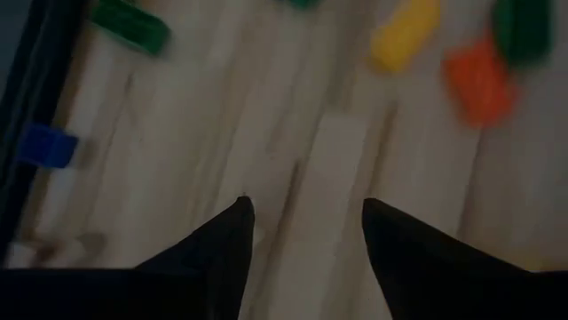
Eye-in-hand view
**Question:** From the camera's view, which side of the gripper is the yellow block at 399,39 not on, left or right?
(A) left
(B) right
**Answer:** (A) left

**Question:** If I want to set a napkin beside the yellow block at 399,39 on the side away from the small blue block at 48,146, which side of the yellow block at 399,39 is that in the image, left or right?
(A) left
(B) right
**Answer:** (B) right

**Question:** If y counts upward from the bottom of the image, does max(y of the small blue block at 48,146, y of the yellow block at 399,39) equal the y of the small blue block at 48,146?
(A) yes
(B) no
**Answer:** (B) no

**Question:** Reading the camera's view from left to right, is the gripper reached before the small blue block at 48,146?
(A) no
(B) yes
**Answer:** (A) no

